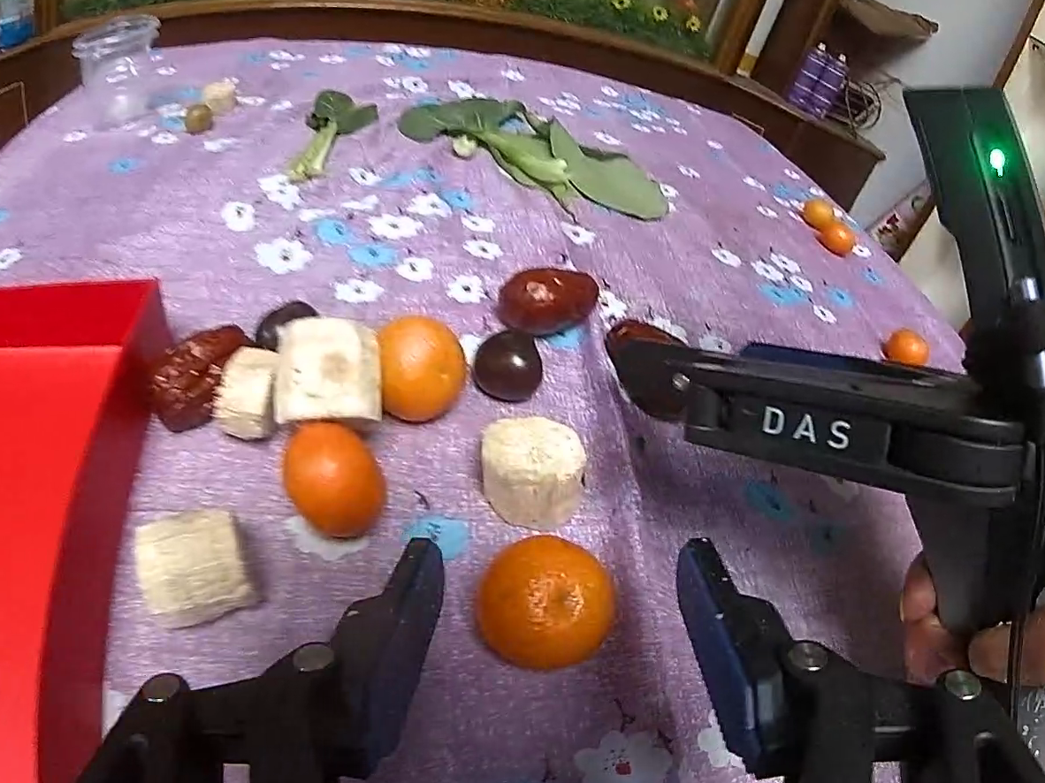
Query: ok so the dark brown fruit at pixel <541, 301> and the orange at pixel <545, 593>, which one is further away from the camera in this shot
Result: The dark brown fruit sits farther back.
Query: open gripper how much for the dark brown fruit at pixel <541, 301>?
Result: Just about 28 mm.
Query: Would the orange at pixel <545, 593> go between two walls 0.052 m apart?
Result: yes
